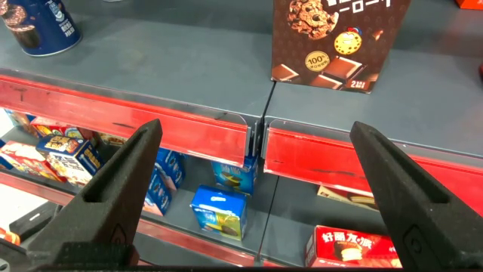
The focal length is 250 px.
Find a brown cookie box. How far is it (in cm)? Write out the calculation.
Location: (336, 38)
Opposite edges: (272, 43), (390, 46)
Apparent size = √((390 - 272)² + (46 - 43)²) = 118 px
Physical size ≈ 9.2 cm
Depth = focal length × physical size / apparent size = 250 × 9.2 / 118 = 19.5 cm
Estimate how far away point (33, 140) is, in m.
0.66
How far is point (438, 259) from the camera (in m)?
0.07
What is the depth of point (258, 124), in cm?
21.5
